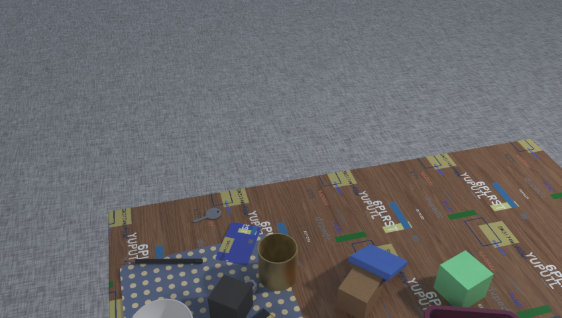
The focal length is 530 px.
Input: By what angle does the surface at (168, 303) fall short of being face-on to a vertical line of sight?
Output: Approximately 64 degrees
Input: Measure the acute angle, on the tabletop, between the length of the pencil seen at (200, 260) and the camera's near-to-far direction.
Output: Approximately 90 degrees
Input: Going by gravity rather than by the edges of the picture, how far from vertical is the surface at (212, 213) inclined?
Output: Approximately 90 degrees
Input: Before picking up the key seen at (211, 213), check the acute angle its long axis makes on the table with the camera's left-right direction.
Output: Approximately 49 degrees
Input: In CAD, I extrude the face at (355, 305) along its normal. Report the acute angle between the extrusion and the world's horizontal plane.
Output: Approximately 0 degrees
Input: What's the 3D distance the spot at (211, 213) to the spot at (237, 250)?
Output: Approximately 101mm
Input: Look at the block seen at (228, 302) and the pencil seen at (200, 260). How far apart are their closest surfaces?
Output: Approximately 71mm
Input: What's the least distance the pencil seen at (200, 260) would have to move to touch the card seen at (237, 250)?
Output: Approximately 21mm
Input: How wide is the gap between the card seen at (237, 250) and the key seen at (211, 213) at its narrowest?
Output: Approximately 27mm
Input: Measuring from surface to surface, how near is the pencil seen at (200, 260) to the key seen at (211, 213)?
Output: Approximately 87mm
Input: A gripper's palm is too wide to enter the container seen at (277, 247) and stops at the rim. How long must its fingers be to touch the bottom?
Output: Approximately 59mm
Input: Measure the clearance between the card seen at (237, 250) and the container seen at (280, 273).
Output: Approximately 24mm
